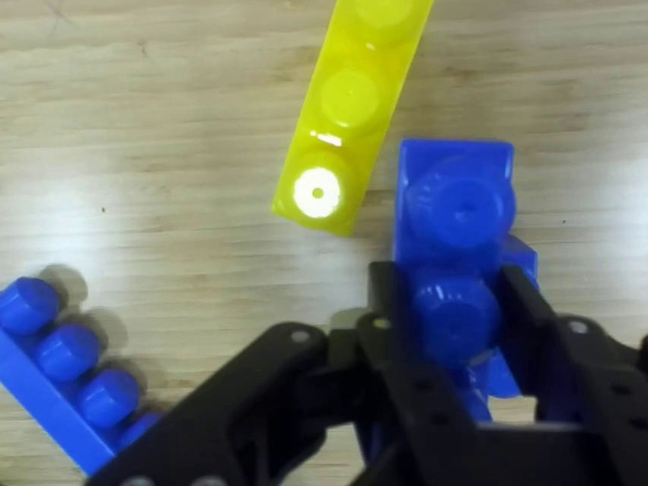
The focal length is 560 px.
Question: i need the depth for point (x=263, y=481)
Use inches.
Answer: 4.1 in or so.

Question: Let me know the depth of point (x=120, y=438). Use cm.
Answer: Around 30.0 cm.

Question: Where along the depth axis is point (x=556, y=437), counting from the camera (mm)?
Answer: Approximately 92 mm.

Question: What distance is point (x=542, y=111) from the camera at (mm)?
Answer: It's about 262 mm away.

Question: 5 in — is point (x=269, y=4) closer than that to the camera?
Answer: nope

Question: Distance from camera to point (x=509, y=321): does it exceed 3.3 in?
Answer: yep

